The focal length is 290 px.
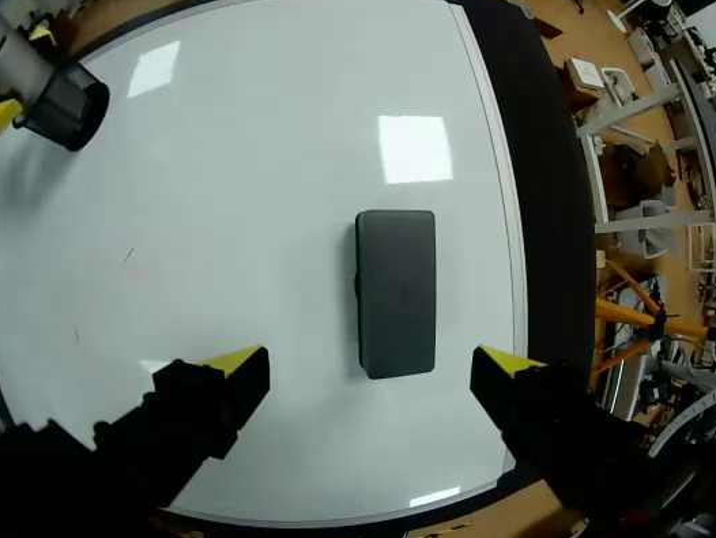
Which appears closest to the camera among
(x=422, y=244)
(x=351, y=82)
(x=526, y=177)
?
(x=422, y=244)

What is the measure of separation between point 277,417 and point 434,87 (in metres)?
0.32

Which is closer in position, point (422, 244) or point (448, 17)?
point (422, 244)

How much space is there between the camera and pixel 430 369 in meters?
0.18

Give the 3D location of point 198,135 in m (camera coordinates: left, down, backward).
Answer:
(0.133, -0.107, -0.191)

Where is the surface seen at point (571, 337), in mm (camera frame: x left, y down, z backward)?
(-228, 78, -241)

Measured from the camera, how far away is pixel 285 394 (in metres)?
0.21

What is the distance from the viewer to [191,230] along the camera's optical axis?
0.20 meters

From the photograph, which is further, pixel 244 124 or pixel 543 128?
pixel 543 128

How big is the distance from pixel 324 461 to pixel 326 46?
0.37 metres

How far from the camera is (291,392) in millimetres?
210

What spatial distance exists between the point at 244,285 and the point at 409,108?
0.19 meters

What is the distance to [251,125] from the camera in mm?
197

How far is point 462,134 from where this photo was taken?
216 millimetres

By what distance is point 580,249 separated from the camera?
23.7 centimetres

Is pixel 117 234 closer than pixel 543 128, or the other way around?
pixel 117 234

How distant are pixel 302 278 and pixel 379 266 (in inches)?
2.46

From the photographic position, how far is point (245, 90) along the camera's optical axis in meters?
0.19

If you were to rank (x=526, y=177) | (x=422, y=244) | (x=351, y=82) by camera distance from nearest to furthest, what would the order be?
(x=422, y=244), (x=351, y=82), (x=526, y=177)

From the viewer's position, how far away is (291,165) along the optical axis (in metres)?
0.20

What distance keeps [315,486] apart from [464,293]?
231 mm

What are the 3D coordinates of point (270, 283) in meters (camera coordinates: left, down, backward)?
(0.065, 0.012, -0.204)

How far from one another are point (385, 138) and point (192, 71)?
19.5 cm
